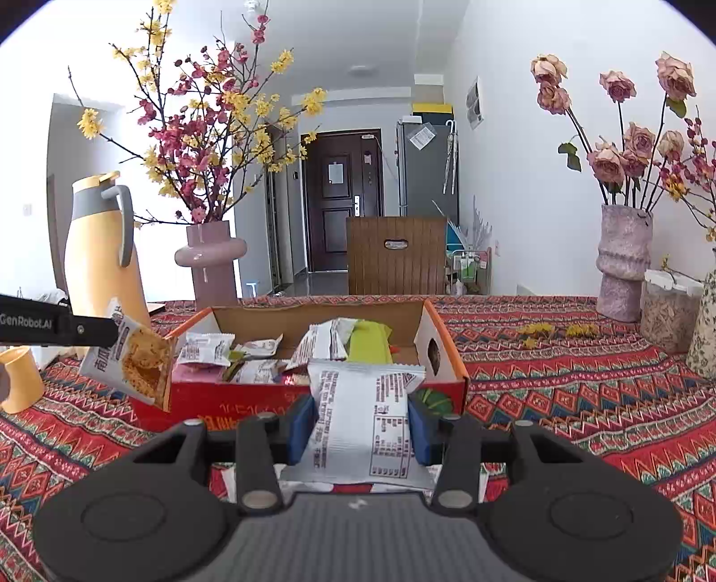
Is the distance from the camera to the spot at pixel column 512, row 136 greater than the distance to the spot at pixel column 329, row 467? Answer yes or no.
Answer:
Yes.
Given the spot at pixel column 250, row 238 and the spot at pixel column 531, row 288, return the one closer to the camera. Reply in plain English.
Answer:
Should be the spot at pixel column 531, row 288.
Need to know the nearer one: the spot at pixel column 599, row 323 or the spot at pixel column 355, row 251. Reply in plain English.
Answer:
That would be the spot at pixel column 599, row 323.
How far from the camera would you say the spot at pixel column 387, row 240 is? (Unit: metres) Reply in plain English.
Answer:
That's 1.26 metres.
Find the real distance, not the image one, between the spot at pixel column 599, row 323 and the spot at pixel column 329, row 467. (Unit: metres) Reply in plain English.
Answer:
I'd say 0.65 metres.
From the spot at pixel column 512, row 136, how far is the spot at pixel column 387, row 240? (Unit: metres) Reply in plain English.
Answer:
About 0.95 metres apart.
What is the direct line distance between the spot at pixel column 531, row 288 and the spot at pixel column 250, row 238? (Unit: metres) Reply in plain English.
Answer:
Around 2.61 metres, point to point.
